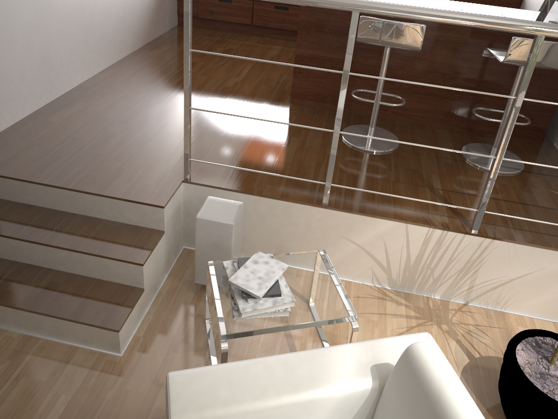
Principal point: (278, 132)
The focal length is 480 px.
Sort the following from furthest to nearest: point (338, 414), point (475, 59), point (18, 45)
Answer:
point (475, 59), point (18, 45), point (338, 414)

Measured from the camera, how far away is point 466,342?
2.33 meters

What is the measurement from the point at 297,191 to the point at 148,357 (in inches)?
41.7

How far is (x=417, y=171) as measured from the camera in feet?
9.44

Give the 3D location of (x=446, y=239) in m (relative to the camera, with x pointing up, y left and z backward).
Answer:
(-0.54, -0.85, -2.42)

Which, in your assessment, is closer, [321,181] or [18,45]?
[321,181]

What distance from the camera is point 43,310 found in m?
2.09

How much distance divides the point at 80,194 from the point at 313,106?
183 centimetres

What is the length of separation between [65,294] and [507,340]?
213 cm

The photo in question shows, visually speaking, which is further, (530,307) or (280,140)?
(280,140)

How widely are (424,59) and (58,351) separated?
275 centimetres

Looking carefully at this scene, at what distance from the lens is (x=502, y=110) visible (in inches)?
124

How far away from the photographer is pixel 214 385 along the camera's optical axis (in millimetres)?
1386

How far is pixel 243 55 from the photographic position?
181 inches

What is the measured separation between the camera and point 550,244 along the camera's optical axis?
7.70 ft

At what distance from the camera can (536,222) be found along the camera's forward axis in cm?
251

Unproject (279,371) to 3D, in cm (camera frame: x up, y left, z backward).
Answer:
(-72, 0, -145)

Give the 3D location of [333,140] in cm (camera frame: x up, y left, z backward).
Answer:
(-4, -26, -231)

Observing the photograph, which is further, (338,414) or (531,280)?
(531,280)

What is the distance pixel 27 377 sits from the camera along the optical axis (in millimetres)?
1967

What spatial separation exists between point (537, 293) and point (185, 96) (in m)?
2.06

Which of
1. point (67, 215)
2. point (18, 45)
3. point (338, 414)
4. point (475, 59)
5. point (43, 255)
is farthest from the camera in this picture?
point (475, 59)

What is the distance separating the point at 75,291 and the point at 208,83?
205cm
